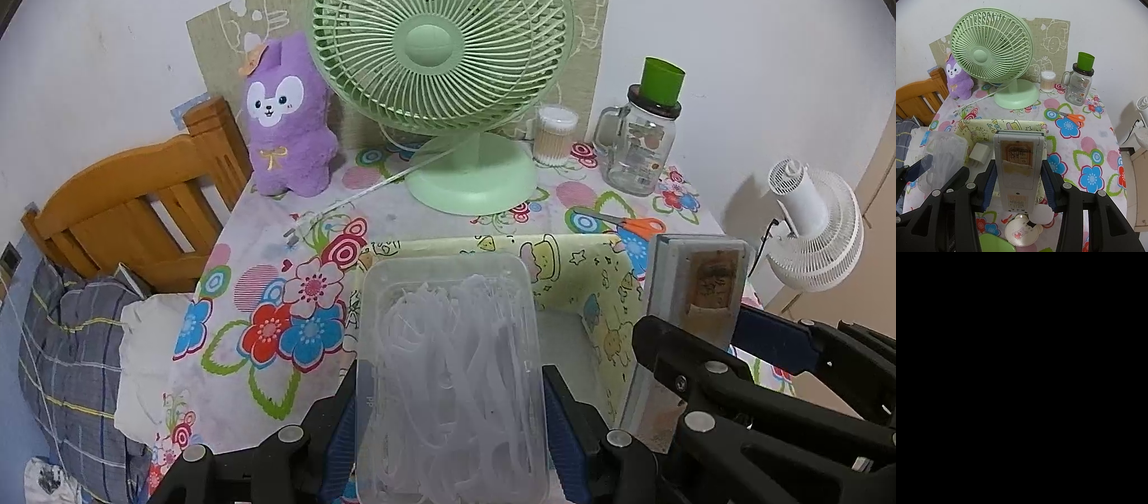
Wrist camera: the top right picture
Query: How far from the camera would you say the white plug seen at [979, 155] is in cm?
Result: 27.2
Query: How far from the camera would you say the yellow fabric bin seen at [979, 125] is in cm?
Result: 26.0
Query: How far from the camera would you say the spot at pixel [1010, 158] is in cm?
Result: 10.5
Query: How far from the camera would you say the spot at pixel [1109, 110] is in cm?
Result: 57.0
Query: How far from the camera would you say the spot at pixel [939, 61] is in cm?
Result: 41.5
